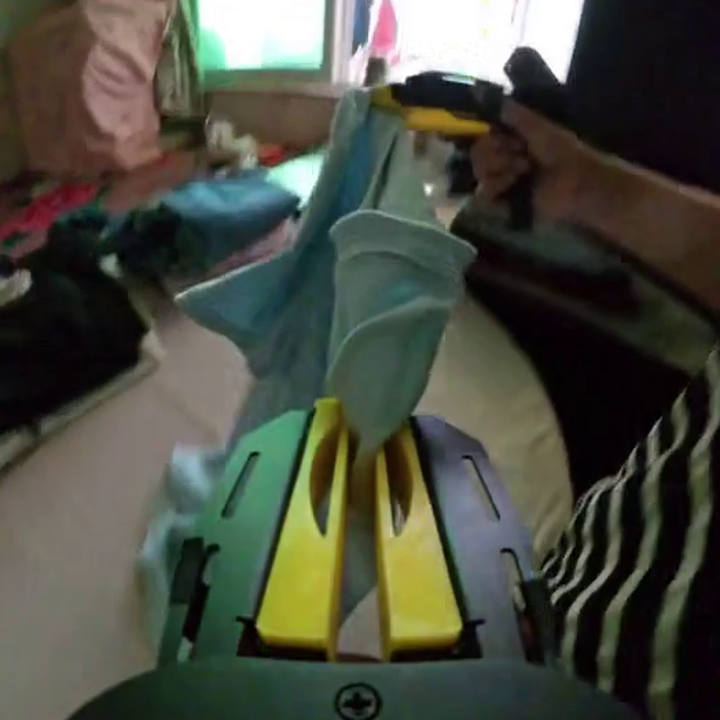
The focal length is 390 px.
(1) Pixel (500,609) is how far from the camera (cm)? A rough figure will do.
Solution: 6
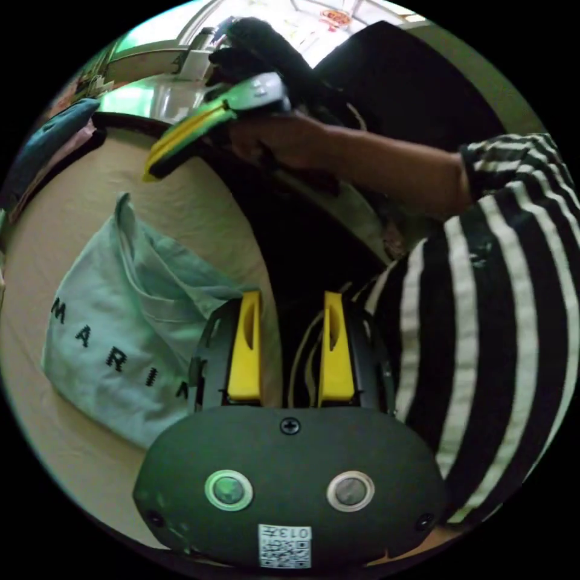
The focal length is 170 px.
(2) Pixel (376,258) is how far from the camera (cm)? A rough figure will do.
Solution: 40
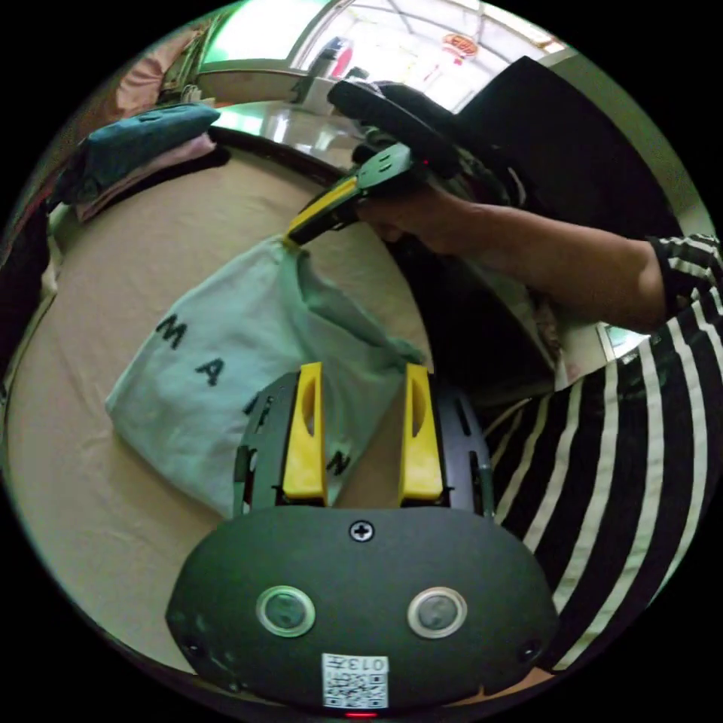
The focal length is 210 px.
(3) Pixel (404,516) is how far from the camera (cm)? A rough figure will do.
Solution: 5
